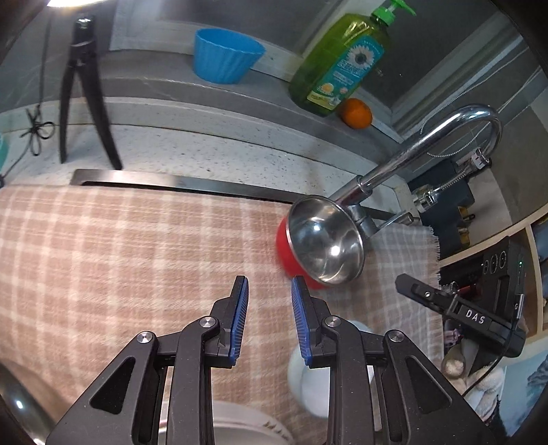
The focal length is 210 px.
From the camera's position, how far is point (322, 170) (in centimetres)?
41.6

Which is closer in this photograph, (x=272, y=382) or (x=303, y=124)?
(x=272, y=382)

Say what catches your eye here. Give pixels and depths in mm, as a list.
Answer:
- chrome tap (407,152): 207 mm
- blue cup (224,56): 206 mm
- orange (357,113): 349 mm
- green soap bottle (346,58): 223 mm
- checked cloth (120,246): 171 mm

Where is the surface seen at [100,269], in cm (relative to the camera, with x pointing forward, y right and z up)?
(15.2, -16.5, -4.0)

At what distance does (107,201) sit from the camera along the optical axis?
179mm

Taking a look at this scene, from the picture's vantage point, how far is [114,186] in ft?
0.703

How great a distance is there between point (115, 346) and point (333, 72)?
0.439m

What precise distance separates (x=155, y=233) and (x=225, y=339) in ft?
0.540

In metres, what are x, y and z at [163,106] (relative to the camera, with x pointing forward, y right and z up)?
(0.246, -0.159, 0.181)

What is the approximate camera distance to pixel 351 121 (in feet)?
1.200

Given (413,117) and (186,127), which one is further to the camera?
(413,117)

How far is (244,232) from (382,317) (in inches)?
10.62

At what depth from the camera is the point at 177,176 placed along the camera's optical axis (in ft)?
0.863

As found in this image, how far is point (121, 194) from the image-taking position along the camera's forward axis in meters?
0.192

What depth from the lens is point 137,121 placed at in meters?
0.251

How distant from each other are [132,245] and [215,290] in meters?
0.097

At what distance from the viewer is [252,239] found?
0.245 m
